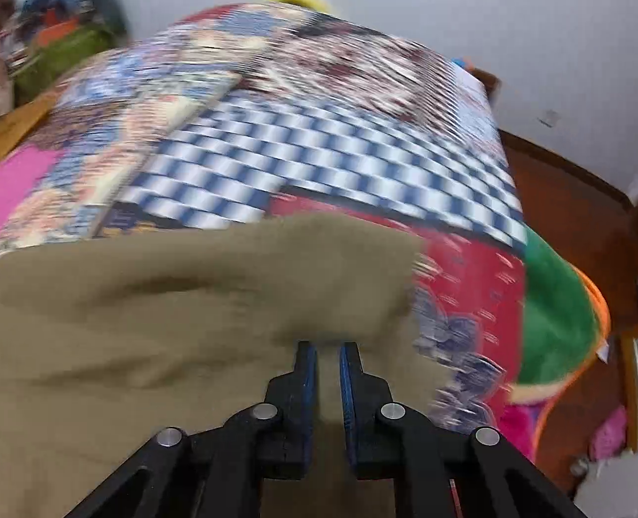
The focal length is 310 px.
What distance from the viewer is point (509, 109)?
3.741ft

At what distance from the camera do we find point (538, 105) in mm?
1056

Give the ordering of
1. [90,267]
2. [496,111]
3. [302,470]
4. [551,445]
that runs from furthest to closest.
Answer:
[496,111]
[551,445]
[90,267]
[302,470]

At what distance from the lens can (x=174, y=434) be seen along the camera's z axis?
61mm

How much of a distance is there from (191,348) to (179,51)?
49.0 cm

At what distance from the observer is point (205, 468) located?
0.192 feet

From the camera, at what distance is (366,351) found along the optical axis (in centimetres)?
12.1

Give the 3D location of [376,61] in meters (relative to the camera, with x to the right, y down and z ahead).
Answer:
(0.066, -0.235, 0.303)

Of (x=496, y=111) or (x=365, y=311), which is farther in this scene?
(x=496, y=111)

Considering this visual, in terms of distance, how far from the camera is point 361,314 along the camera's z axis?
0.391ft

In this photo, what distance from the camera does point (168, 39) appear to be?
39.1 cm

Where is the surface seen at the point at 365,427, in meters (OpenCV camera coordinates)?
(0.012, 0.044, 0.070)

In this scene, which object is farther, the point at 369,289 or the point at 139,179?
the point at 139,179

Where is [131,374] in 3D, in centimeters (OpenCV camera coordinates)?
(-7.4, 4.4, 9.7)

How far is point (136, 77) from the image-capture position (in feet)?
1.199

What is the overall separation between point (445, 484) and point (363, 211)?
0.497 ft

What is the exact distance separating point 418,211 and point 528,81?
1.445 m

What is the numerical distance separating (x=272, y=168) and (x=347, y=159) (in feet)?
0.166

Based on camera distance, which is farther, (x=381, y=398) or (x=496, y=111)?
(x=496, y=111)

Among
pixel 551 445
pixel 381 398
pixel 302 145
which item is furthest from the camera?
pixel 551 445

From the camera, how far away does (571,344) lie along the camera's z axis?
5.92 inches

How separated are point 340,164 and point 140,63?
0.459 meters

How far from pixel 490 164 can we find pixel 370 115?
10.8cm
